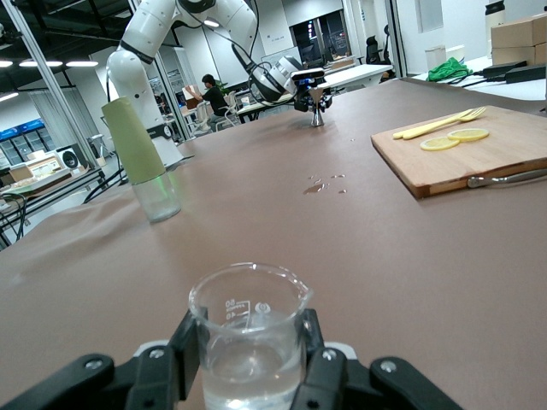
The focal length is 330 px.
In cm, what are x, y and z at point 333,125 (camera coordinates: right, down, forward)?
(17.8, -24.6, 100.8)

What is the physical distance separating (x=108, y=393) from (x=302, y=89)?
1044mm

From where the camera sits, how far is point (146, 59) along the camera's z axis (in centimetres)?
104.7

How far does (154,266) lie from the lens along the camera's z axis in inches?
18.15

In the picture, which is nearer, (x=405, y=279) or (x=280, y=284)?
(x=280, y=284)

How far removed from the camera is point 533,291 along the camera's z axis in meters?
0.235

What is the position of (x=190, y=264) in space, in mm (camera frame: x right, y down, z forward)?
(-113, 76, 436)

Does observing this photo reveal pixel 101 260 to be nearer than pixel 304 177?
Yes

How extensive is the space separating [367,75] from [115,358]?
2729 mm

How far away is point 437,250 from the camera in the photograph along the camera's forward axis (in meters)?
0.311

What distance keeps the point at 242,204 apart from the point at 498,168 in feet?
1.262

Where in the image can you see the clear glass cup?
[249,333]

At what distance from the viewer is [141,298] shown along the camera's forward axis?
15.39 inches

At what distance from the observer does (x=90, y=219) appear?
2.685 ft

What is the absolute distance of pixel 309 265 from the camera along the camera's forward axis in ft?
1.153

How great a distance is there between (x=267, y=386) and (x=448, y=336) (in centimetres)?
15.2

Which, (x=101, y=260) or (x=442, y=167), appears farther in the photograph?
(x=101, y=260)

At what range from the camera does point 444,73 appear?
1.238m
